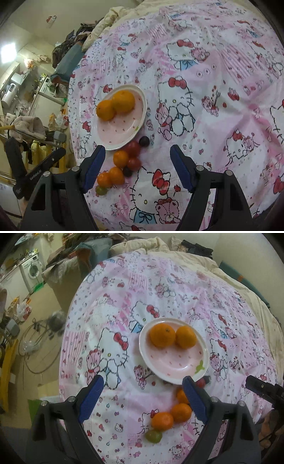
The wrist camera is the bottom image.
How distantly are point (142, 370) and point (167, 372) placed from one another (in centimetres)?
5.8

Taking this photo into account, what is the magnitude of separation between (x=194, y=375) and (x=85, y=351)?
26.7 cm

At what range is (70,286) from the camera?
0.520 meters

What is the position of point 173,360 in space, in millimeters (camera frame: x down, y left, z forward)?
(34, -78, 272)

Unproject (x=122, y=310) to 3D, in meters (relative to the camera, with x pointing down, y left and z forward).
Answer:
(-0.107, 0.060, 0.306)

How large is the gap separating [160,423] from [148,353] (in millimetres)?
158

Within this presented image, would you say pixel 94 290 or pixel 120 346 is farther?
pixel 94 290

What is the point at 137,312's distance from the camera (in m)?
0.323

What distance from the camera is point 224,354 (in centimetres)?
28.7

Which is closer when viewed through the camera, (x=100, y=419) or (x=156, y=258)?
(x=100, y=419)

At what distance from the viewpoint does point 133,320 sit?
30.0 cm

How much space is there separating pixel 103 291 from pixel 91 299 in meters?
0.050

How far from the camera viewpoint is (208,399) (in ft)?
0.219

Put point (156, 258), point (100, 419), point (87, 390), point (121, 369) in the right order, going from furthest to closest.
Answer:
point (156, 258) → point (121, 369) → point (100, 419) → point (87, 390)

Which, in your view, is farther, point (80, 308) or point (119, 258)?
point (119, 258)

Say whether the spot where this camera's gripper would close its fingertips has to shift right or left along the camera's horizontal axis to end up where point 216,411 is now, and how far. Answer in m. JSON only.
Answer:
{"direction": "right", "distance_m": 0.051}

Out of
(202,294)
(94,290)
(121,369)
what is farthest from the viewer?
(202,294)

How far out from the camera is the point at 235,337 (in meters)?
0.325

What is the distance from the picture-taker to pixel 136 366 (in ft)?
0.789

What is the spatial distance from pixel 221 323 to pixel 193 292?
0.655 feet

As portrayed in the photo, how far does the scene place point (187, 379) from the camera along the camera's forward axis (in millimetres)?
95

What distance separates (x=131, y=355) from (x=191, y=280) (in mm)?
563

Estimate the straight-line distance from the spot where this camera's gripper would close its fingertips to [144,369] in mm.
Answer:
113

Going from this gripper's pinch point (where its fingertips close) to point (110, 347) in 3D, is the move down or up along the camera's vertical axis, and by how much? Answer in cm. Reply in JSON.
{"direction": "up", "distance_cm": 3.4}

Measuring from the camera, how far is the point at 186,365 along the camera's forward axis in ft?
0.882

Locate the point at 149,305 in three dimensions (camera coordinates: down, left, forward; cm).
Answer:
(-13.6, -2.3, 34.6)

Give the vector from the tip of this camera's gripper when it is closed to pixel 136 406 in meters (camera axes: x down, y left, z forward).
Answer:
(0.085, 0.013, 0.065)
